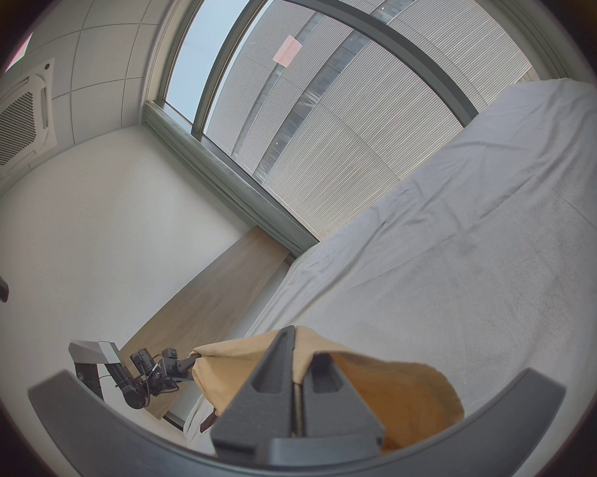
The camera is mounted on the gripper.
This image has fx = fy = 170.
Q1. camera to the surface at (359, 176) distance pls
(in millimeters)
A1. The camera sees the surface at (359, 176) at a depth of 1030 mm.

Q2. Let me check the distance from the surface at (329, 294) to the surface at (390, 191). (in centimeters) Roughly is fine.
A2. The Euclidean distance from the surface at (329, 294) to the surface at (390, 191) measures 67 cm.

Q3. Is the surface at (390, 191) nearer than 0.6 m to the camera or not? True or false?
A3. False

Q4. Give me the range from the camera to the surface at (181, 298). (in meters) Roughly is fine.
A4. From the lens, the surface at (181, 298) is about 0.85 m away.

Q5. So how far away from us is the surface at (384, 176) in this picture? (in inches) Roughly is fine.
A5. Measured from the camera, the surface at (384, 176) is 37 in away.

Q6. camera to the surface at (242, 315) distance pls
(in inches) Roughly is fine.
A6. The surface at (242, 315) sits 40 in from the camera.

